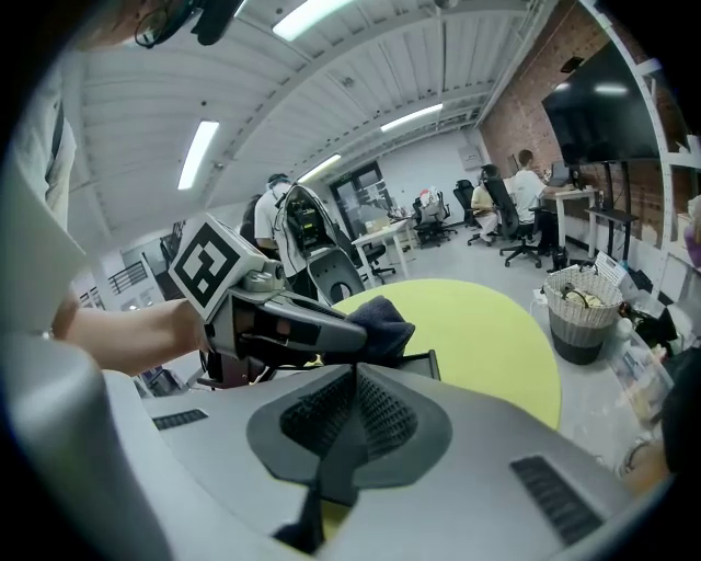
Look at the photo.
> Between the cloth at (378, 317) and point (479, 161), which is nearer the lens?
The cloth at (378, 317)
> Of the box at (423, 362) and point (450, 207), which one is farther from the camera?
Point (450, 207)
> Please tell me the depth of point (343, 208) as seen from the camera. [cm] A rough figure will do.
Around 534 cm
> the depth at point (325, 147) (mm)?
Around 3107 mm
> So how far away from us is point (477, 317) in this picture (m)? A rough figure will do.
Around 0.27 m
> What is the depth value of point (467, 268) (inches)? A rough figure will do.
Around 77 in
